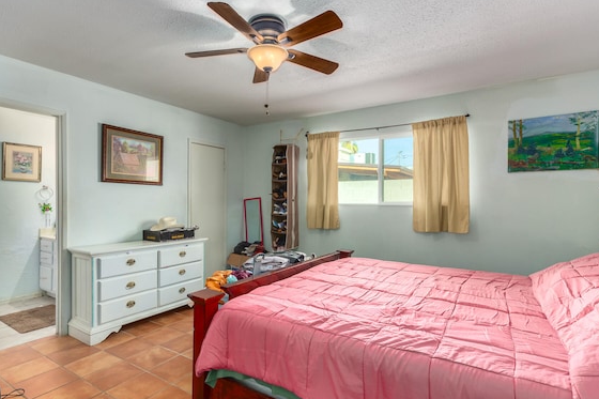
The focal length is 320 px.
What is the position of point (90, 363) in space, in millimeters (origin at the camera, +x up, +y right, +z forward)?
(-1271, -1625, 2419)

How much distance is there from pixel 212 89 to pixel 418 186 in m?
2.44

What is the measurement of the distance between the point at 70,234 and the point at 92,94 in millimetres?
1388

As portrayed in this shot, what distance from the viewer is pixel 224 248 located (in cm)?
470

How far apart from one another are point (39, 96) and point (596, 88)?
485cm

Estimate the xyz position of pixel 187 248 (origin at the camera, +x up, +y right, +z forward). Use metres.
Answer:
(-0.56, -1.27, 3.60)

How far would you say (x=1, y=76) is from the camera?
8.31ft

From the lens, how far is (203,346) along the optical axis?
1684mm

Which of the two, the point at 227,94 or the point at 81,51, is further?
the point at 227,94

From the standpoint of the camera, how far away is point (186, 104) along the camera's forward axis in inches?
152

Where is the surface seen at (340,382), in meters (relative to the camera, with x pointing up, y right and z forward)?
(-0.74, 0.16, 1.29)

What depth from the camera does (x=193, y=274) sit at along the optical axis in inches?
145

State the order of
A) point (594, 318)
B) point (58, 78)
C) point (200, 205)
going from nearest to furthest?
point (594, 318)
point (58, 78)
point (200, 205)

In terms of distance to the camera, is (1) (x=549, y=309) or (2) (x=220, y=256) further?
(2) (x=220, y=256)

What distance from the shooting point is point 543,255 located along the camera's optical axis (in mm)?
3103

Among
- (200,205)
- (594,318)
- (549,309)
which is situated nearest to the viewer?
(594,318)

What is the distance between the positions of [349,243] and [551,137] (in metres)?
2.27

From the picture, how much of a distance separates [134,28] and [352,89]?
205 centimetres

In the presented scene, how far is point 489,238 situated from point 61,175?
13.8ft

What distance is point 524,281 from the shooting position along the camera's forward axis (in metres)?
2.34

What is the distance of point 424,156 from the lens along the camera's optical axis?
360cm

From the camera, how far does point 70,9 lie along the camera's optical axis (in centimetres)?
193

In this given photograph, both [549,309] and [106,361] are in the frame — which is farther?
[106,361]
